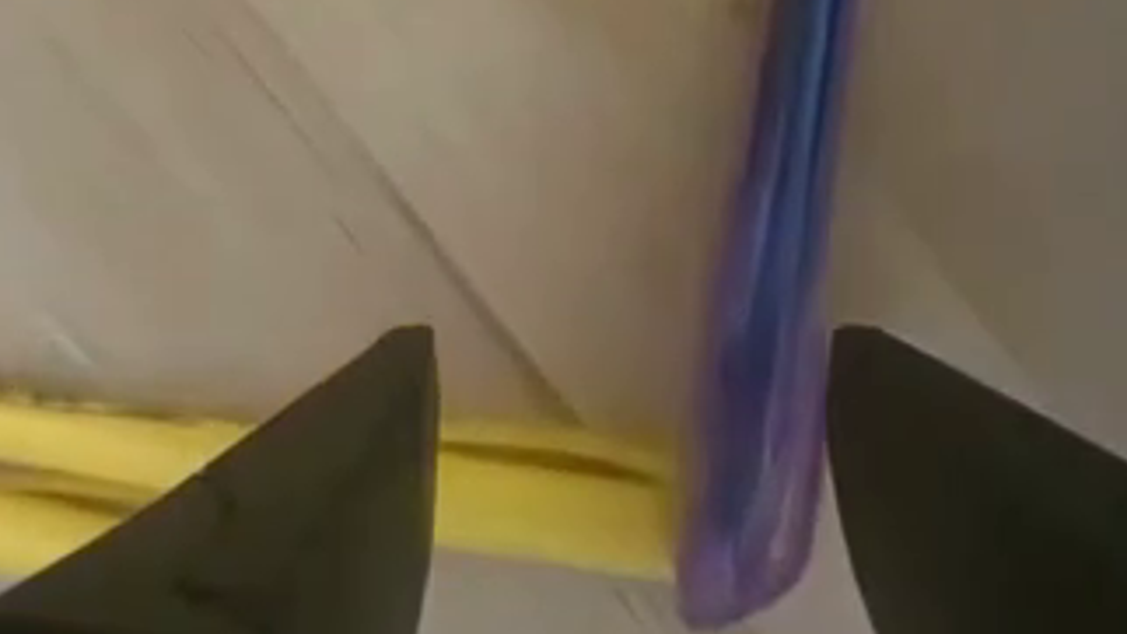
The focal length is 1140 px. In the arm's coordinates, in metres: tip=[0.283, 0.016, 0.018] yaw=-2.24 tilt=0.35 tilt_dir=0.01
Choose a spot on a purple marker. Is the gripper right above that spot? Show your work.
Purple marker: pixel (761, 404)
Where the gripper would land: (678, 307)
Gap right in the image ≈ 0.010 m
Gap up in the image ≈ -0.010 m
Image right, in the arm's axes = (cos(yaw), sin(yaw)) = (cos(-2.24), sin(-2.24)) = (-0.620, -0.784)
Image up, in the arm's axes = (-sin(yaw), cos(yaw)) = (0.784, -0.620)
Move = gap right × image right + gap up × image up = 0.010 × (-0.620, -0.784) + (-0.010) × (0.784, -0.620) = (-0.014, -0.002) m
Goal = tip + move = (0.283, 0.016) + (-0.014, -0.002) = (0.269, 0.014) m
Length of the move = √((-0.014)² + (-0.002)²) = 0.014 m
Lined up (within 0.02 m)? 0.014 < 0.02, so yes
